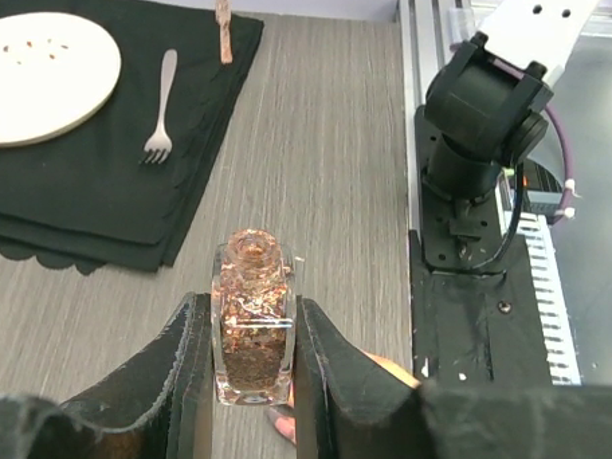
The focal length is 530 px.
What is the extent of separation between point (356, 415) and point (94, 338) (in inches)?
15.46

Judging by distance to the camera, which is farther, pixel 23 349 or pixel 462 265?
pixel 462 265

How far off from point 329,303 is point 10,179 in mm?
323

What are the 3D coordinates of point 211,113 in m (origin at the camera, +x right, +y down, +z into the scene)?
(-0.099, -0.121, 0.547)

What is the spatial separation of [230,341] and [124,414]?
5.4 cm

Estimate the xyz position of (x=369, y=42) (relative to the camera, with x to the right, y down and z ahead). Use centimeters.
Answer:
(7.5, -22.4, 64.3)

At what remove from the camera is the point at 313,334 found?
110mm

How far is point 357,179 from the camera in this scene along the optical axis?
52.1cm

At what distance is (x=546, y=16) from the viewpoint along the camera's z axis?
0.371 m

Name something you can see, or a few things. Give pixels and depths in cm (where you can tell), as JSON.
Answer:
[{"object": "black mat", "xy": [105, 193], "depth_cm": 47.8}, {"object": "plate", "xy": [20, 78], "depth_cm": 55.4}, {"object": "thin brush", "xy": [226, 31]}, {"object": "fork", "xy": [160, 113], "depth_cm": 53.9}]

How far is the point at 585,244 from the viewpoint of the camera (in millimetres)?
495

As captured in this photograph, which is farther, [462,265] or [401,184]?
[401,184]

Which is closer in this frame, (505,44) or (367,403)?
(367,403)

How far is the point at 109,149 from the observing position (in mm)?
511

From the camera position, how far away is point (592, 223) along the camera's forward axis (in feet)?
1.671

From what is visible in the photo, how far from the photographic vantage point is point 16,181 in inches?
18.85

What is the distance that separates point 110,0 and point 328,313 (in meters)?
0.478

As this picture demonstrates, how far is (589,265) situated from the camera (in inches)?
19.02
